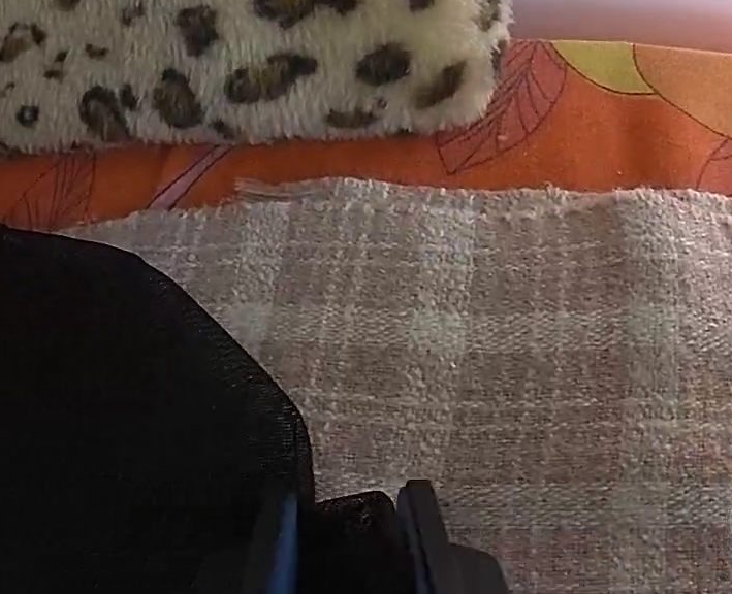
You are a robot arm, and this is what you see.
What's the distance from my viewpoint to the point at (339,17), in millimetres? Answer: 151
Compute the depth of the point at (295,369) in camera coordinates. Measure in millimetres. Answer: 148
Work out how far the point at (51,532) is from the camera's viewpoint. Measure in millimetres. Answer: 129
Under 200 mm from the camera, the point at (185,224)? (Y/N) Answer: Y.
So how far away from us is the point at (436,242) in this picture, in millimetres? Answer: 156
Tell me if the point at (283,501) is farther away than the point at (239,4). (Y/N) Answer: N.
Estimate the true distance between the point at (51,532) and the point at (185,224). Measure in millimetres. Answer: 89
